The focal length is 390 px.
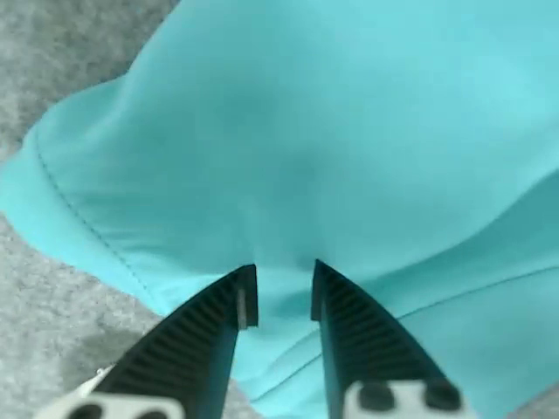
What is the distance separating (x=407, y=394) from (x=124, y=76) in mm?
118

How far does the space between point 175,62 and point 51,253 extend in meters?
0.080

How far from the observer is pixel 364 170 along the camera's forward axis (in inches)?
5.24

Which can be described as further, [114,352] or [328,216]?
[114,352]

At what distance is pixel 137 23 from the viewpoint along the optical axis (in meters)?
0.124

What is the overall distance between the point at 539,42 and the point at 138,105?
0.409 ft

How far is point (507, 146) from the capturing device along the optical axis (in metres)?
0.128

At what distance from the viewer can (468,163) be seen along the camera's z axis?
0.428 feet

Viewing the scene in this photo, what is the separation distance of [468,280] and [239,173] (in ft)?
0.302

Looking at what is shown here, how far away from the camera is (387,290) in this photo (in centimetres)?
14.7

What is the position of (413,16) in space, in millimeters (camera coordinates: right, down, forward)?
(40, -58, 117)

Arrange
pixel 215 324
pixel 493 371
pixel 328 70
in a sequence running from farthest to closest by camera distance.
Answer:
1. pixel 493 371
2. pixel 328 70
3. pixel 215 324

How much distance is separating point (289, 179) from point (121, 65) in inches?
2.57

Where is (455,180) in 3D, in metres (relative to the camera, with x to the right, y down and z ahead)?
(0.060, -0.010, 0.132)

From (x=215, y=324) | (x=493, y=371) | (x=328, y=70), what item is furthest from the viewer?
(x=493, y=371)

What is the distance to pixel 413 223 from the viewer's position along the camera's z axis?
0.451 ft

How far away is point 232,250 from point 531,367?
124 mm

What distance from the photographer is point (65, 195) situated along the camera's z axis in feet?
0.437

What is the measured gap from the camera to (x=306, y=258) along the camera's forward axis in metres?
0.144

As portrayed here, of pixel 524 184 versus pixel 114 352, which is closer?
pixel 524 184

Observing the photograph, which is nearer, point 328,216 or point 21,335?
point 328,216

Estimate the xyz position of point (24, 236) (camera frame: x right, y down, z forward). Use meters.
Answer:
(-0.088, 0.009, 0.139)

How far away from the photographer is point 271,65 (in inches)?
4.86
